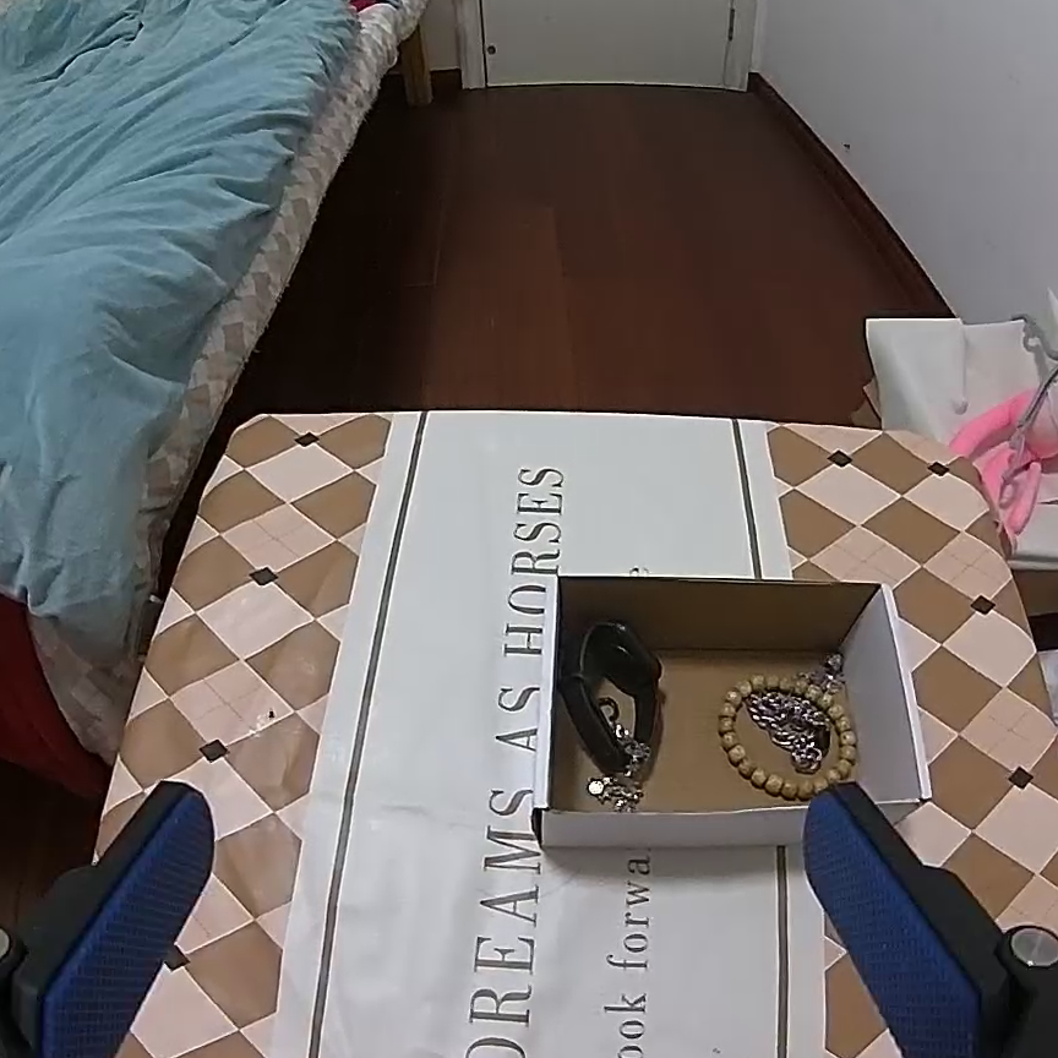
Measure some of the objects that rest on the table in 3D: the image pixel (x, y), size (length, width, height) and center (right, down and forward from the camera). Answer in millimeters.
- white cardboard box: [707, 634]; [187, 132, 68]; [98, 93, 356] mm

